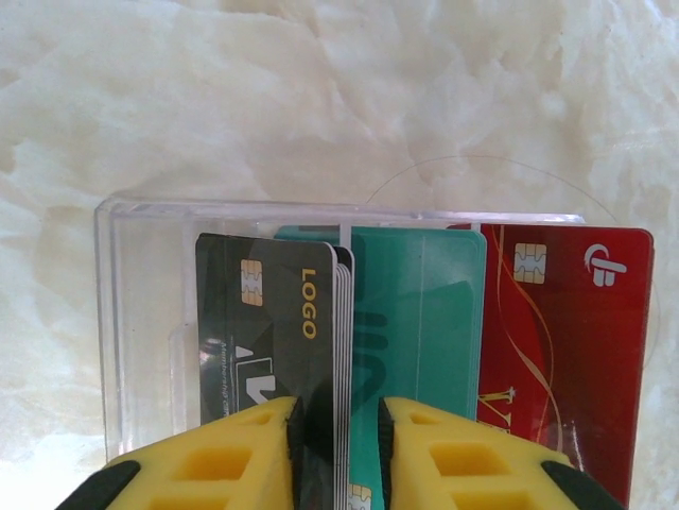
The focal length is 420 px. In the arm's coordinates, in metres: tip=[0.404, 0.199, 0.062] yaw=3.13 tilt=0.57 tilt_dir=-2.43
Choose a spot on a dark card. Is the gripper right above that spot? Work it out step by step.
Dark card: pixel (265, 319)
Where the gripper would land: (342, 417)
Offset right in the image ≈ -0.014 m
Offset up in the image ≈ 0.021 m
Image right, in the arm's axes = (cos(yaw), sin(yaw)) = (cos(3.13), sin(3.13)) = (-1.000, 0.012)
Image up, in the arm's axes = (-sin(yaw), cos(yaw)) = (-0.012, -1.000)
Move = offset right * image right + offset up * image up = -0.014 * (-1.000, 0.012) + 0.021 * (-0.012, -1.000) = (0.014, -0.021) m
Target = tip + move = (0.404, 0.199) + (0.014, -0.021) = (0.418, 0.178) m
Length of the move = sqrt(0.014^2 + (-0.021)^2) = 0.025 m
Lined up (within 0.02 m)? 0.025 >= 0.02, so no
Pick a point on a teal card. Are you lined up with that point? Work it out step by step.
Teal card: pixel (420, 319)
Where the gripper would land: (342, 417)
Offset right in the image ≈ 0.018 m
Offset up in the image ≈ 0.021 m
Image right, in the arm's axes = (cos(yaw), sin(yaw)) = (cos(3.13), sin(3.13)) = (-1.000, 0.012)
Image up, in the arm's axes = (-sin(yaw), cos(yaw)) = (-0.012, -1.000)
Move = offset right * image right + offset up * image up = 0.018 * (-1.000, 0.012) + 0.021 * (-0.012, -1.000) = (-0.018, -0.021) m
Target = tip + move = (0.404, 0.199) + (-0.018, -0.021) = (0.386, 0.178) m
Length of the move = sqrt((-0.018)^2 + (-0.021)^2) = 0.028 m
Lined up (within 0.02 m)? 0.028 >= 0.02, so no
